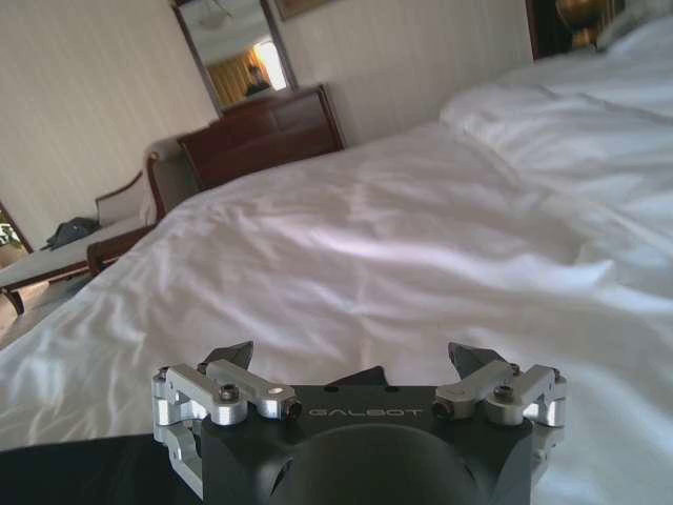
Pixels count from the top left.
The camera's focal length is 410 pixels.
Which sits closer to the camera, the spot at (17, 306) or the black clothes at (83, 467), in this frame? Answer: the black clothes at (83, 467)
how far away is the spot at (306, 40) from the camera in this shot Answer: roughly 3.16m
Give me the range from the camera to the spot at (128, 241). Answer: roughly 1.74m
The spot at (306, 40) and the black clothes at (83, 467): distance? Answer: roughly 3.33m
